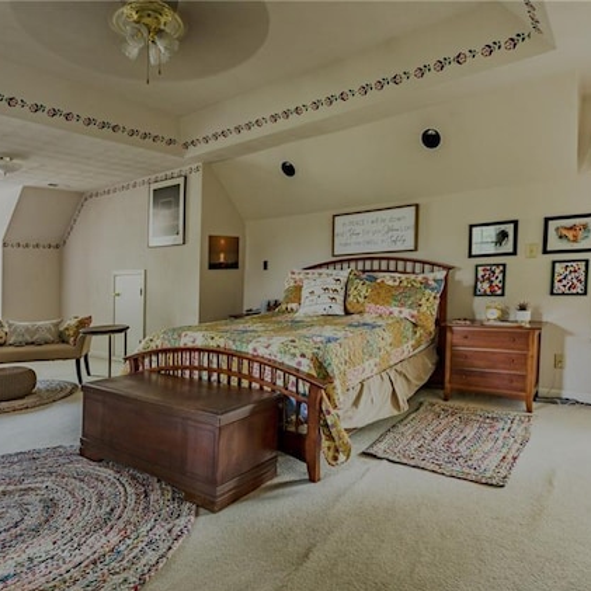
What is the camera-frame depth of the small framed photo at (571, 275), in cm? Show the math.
Opposite edges: (550, 277), (588, 277)
Real span across the line of sight ≈ 32.2 cm
Span in pixels = 588 − 550 = 38 px
Focal length ≈ 430 px
Distance = focal length × real span / span in pixels = 430 × 32.2 / 38 = 364.4 cm
